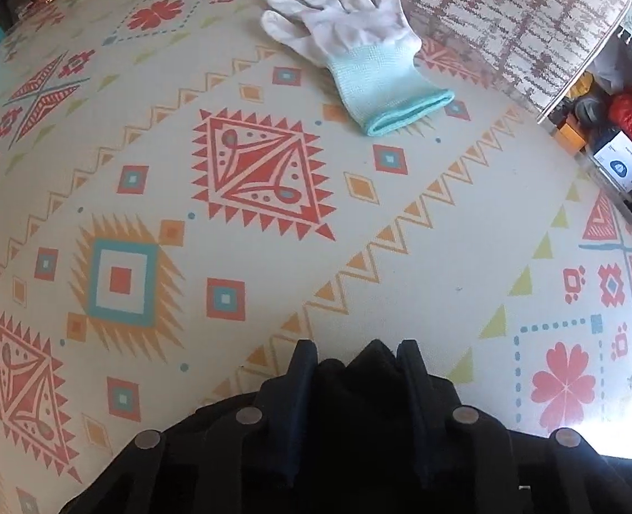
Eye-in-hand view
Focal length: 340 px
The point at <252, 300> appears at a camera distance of 15.2 cm.
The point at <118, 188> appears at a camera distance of 16.5 cm.
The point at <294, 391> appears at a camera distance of 9.0 cm.
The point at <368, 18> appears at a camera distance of 20.2 cm.
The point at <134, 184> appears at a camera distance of 16.7 cm.
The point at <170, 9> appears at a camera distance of 22.5 cm.
